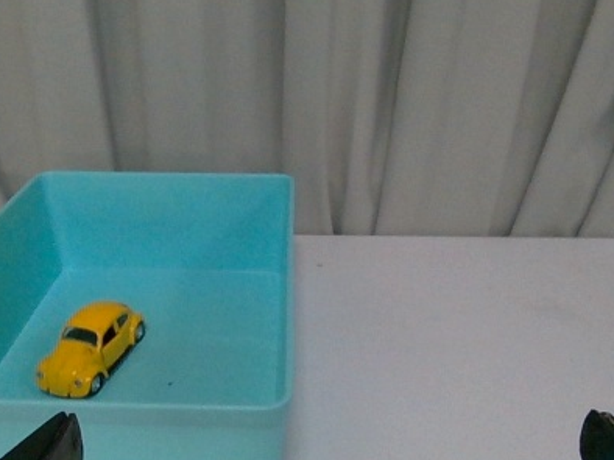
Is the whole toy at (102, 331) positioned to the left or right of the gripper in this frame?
left
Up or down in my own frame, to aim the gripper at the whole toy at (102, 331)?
down
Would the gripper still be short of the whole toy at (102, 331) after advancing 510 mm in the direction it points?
no
